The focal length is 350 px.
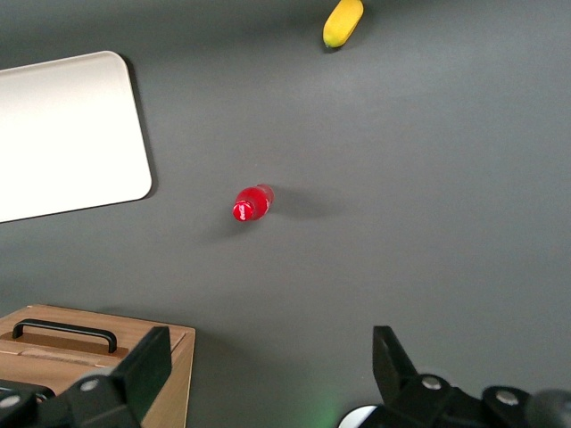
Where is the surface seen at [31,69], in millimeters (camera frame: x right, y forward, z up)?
(-458, 605, 259)

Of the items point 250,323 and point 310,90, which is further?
point 250,323

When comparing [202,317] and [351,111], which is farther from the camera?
[202,317]

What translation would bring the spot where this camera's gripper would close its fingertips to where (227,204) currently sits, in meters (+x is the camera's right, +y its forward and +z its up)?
(-0.106, 0.483, 0.072)

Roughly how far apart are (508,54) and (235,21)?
480mm

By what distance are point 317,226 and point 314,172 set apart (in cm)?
9.9

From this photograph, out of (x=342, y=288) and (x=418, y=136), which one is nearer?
(x=418, y=136)

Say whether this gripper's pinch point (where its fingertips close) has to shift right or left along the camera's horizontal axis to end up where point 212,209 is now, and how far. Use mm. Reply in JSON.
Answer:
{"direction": "left", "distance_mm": 133}

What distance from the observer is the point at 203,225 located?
2.113ft

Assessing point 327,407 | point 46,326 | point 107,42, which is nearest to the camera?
point 46,326

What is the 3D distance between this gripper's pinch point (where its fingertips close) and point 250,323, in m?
0.55

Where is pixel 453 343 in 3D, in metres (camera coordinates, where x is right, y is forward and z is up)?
(0.324, 0.674, -0.256)

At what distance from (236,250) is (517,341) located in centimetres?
58.0

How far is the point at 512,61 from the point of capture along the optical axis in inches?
23.45

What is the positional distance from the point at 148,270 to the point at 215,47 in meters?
0.43

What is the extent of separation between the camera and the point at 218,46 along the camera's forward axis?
1.960 ft

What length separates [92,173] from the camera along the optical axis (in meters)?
0.63

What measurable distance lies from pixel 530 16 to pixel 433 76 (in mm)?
188

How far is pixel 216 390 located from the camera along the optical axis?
69.3 cm

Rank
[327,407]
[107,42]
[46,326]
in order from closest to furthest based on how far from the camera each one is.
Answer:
[46,326] < [107,42] < [327,407]

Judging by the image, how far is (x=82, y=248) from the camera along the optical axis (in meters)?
0.65

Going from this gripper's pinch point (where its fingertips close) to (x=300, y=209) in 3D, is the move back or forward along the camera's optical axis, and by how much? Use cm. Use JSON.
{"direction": "forward", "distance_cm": 48.3}

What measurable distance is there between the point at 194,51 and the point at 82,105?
225 millimetres

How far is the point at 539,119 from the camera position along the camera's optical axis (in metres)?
0.61

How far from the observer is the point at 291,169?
0.63m

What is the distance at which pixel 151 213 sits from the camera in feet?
2.10

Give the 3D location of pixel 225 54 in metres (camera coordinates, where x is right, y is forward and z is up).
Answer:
(-0.113, 0.599, 0.280)
